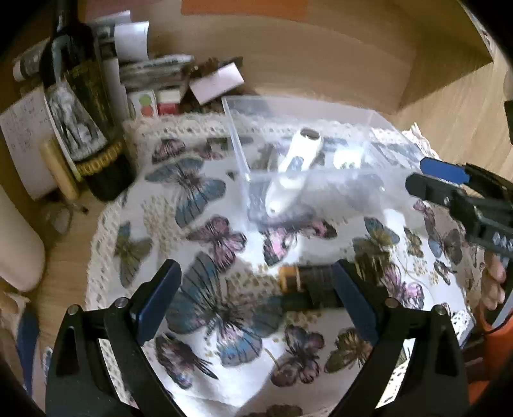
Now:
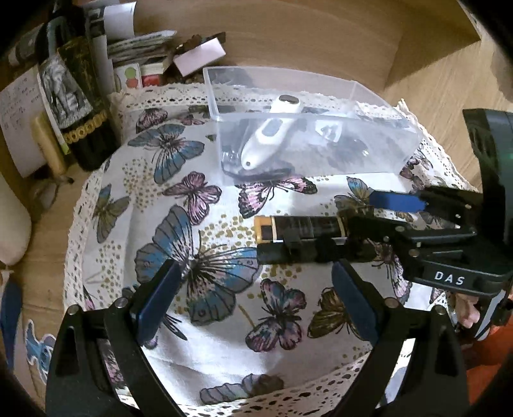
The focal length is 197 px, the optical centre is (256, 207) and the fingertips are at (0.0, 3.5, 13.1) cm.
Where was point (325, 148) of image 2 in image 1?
[343, 185]
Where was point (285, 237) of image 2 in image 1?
[307, 285]
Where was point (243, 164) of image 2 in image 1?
[268, 210]
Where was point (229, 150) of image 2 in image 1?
[253, 195]
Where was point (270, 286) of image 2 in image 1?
[293, 331]
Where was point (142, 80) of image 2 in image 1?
[158, 108]
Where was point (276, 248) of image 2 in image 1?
[299, 296]
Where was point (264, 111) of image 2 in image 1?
[282, 143]
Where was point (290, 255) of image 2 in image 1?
[311, 301]
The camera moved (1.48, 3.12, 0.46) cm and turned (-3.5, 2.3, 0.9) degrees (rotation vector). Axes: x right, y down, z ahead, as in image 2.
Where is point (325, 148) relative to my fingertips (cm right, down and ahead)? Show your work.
Same point in image 1: (343, 185)
Lens distortion: too large to triangulate
Estimated depth ~ 16.7 cm
Right of the camera ~ 6.3 cm
Down from the camera ~ -5.4 cm
Offset = (right, down, depth) - fingertips = (6.3, -5.4, 16.7) - (0.0, 3.5, 13.1) = (6.3, -8.9, 3.6) cm
Would closing now pinch that exact spot? no
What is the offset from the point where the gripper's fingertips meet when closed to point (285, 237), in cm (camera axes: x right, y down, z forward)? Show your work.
Same point in image 1: (307, 285)
Lens distortion: too large to triangulate
Estimated depth ~ 14.4 cm
Right of the camera = (x - centre x) * depth / focal length = (285 - 256) * 14.4 / 197 = 2.1 cm
Down from the camera = (y - centre y) * depth / focal length = (237 - 207) * 14.4 / 197 = 2.2 cm
Offset = (right, down, depth) - fingertips = (2.1, 2.2, 14.4) - (0.0, 3.5, 13.1) = (2.1, -1.3, 1.3) cm
Would closing now pinch that exact spot? no
